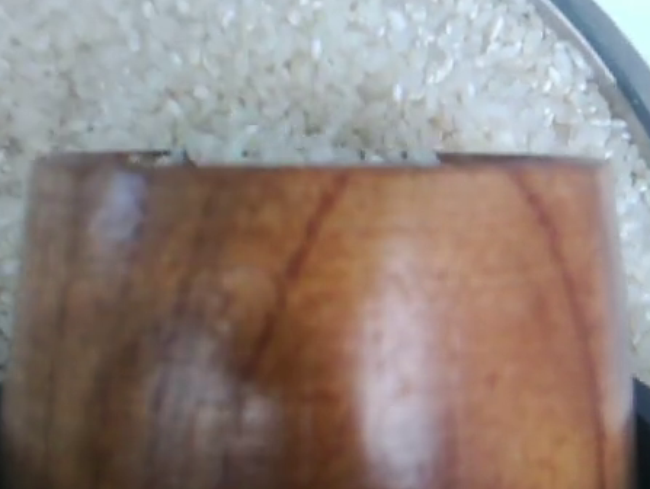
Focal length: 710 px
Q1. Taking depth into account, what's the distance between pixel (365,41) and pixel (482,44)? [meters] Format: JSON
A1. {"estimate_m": 0.025}

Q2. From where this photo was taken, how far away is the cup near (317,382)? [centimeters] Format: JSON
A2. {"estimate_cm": 6.5}

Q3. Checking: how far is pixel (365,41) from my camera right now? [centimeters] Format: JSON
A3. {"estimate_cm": 15.6}

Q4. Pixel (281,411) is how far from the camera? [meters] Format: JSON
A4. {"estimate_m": 0.065}

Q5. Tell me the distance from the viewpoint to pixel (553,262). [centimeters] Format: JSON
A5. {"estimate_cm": 7.4}

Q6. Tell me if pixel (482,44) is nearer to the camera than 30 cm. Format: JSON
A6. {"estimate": true}

